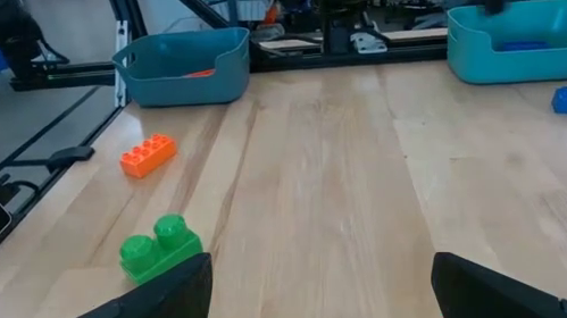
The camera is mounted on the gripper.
Suppose a check flags an error unless the small green block seen at 150,254 sits left of the gripper from the camera's view. Would the check pass? Answer: Yes.
Picture a shutter sliding up over the image from the bottom. Which gets covered first: the small green block seen at 150,254 or the orange block seen at 150,155? Answer: The small green block.
Towing the orange block seen at 150,155 and the small green block seen at 150,254 away from the lens together, is the small green block seen at 150,254 the trailing one? Answer: Yes.
If the camera pans left, does the orange block seen at 150,155 leave the frame later or earlier than whatever is at the centre right now? Answer: Later.
If the robot turned its wrist camera as little as possible so that the orange block seen at 150,155 ended up dead centre, would it turn right or left? Answer: Left.
